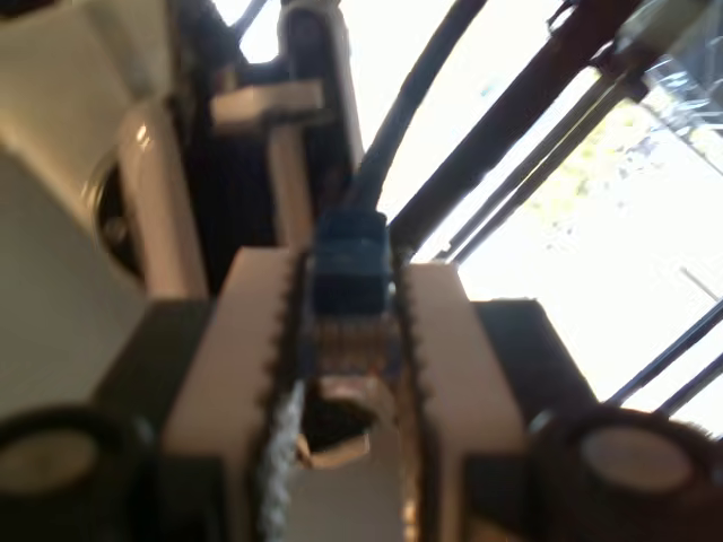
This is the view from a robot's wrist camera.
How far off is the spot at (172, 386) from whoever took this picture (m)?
0.07 m
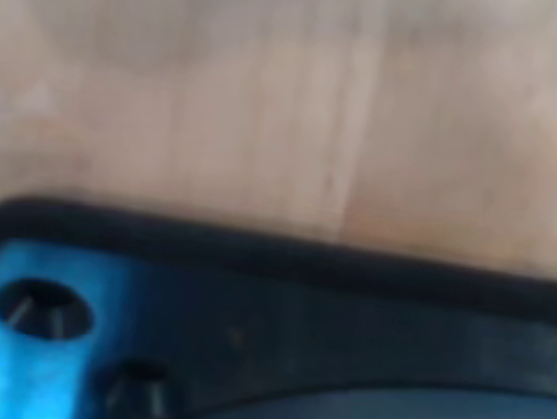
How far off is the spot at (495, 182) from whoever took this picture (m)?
0.13 m
